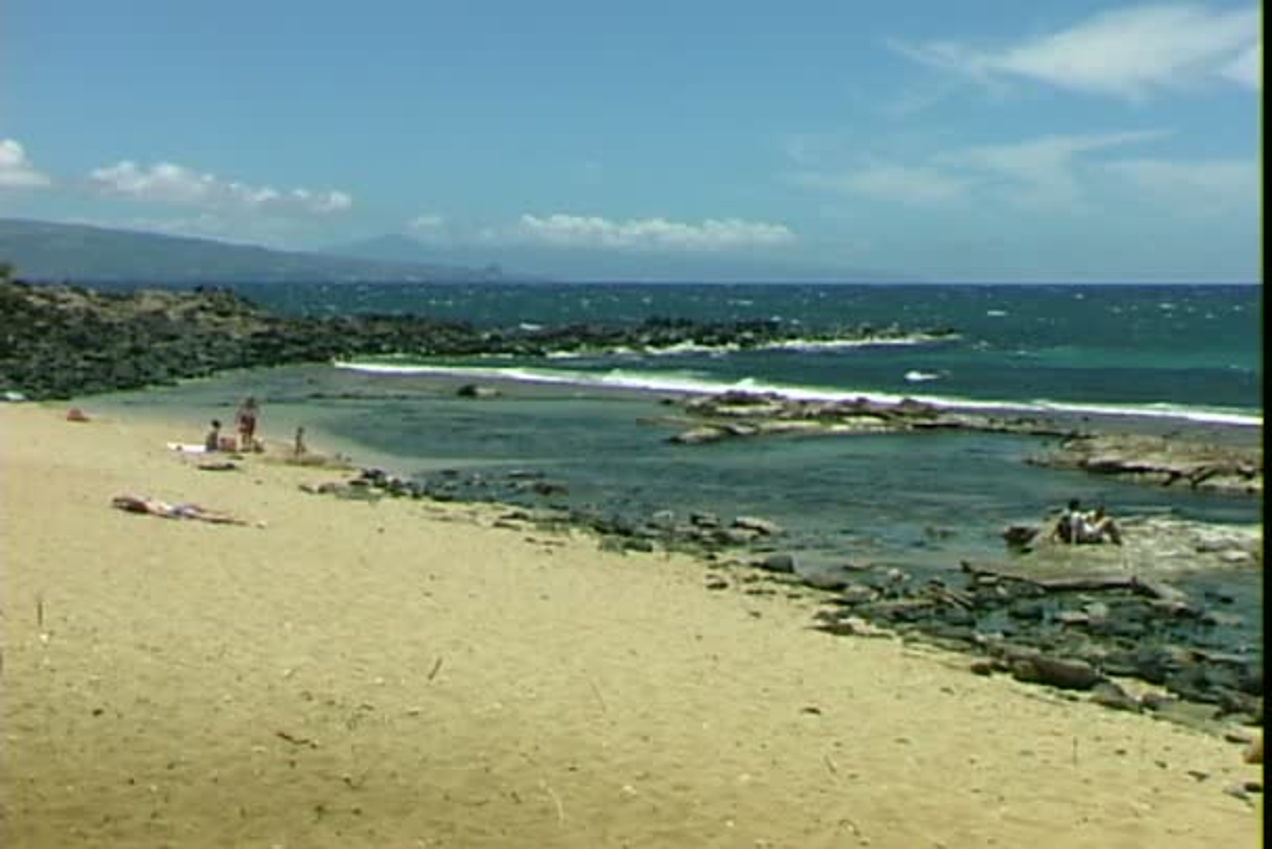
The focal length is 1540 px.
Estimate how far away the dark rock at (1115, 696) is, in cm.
1186.7
